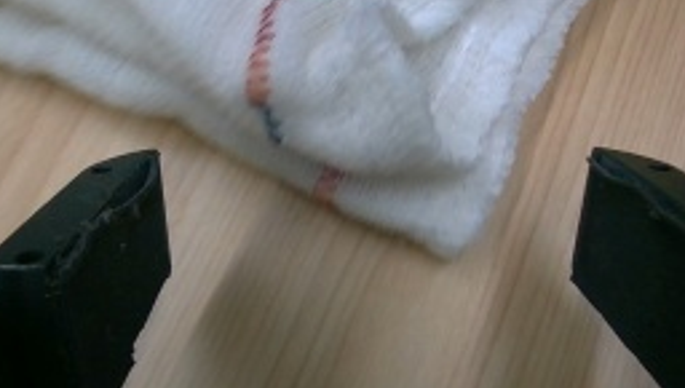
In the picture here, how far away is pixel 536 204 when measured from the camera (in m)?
0.12

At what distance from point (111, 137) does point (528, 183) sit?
0.09m

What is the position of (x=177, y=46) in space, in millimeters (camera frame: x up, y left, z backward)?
(29, 33, -115)

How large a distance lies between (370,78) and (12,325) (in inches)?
2.69

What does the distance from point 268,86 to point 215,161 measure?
24 millimetres

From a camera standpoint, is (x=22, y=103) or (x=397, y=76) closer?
(x=397, y=76)

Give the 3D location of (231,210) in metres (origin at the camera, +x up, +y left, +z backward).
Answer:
(-0.003, 0.023, -0.120)

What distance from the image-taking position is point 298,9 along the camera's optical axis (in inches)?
4.39

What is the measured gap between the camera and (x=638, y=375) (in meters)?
0.10

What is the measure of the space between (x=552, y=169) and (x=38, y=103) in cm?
11.4

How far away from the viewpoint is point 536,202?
117 millimetres

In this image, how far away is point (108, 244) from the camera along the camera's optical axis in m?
0.08

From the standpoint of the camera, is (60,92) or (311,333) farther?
(60,92)

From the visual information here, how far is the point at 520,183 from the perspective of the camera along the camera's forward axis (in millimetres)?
119

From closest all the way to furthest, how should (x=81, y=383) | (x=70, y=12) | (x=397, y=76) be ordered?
(x=81, y=383), (x=397, y=76), (x=70, y=12)

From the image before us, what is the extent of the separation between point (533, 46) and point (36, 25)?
0.11m

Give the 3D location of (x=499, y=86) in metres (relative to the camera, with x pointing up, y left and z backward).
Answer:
(0.021, -0.030, -0.113)

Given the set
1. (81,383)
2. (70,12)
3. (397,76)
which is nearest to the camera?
(81,383)

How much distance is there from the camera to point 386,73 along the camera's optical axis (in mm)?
104

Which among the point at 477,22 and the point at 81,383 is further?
the point at 477,22

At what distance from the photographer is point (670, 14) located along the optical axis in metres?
0.13

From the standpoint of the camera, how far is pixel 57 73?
0.13 m
